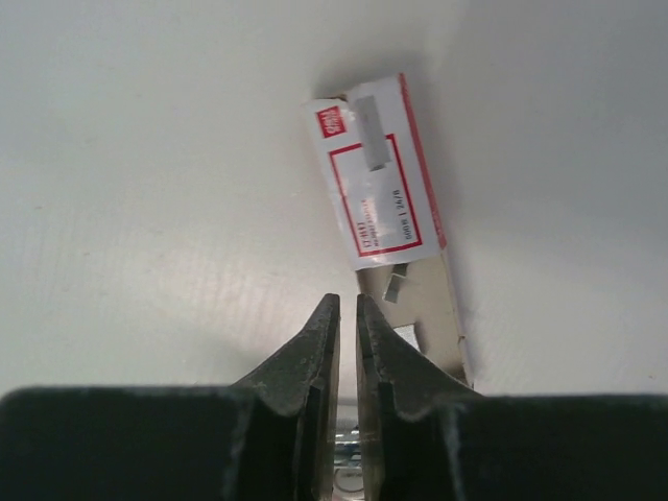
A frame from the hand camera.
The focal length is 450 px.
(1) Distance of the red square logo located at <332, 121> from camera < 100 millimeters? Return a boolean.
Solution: False
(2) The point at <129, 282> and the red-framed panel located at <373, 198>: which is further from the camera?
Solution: point at <129, 282>
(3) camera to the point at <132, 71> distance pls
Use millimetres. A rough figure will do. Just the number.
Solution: 189
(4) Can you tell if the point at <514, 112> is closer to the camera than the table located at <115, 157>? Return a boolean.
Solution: True
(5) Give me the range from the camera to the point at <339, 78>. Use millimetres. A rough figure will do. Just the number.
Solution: 173
